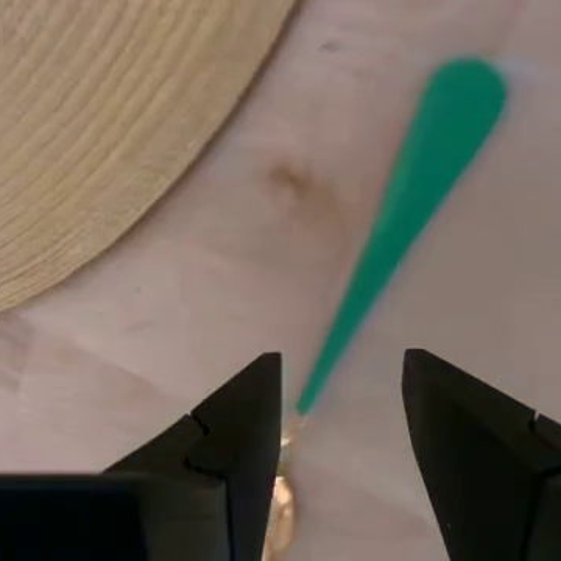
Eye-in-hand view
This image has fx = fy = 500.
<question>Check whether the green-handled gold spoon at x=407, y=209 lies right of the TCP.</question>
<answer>yes</answer>
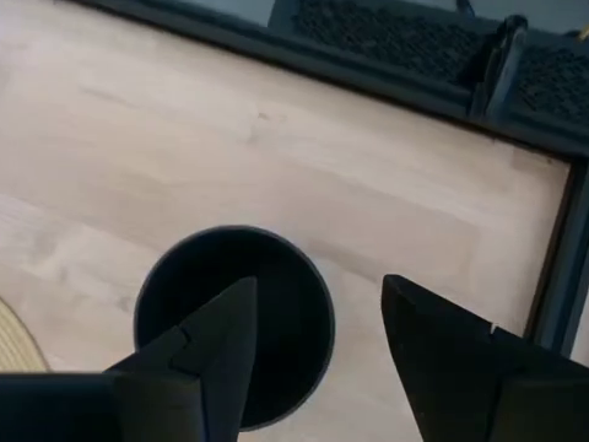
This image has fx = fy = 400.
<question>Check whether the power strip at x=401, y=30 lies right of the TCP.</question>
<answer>yes</answer>
